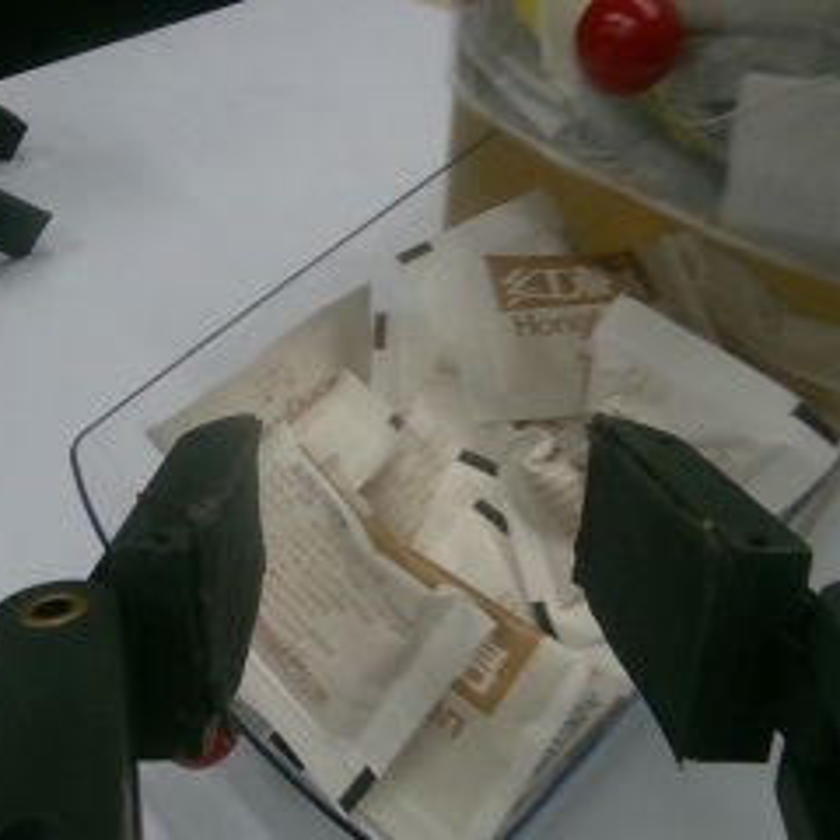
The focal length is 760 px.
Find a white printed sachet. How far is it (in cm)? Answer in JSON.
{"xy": [670, 383], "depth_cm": 14.4}
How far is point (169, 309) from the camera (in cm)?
29.6
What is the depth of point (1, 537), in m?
0.225
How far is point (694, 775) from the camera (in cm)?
17.6
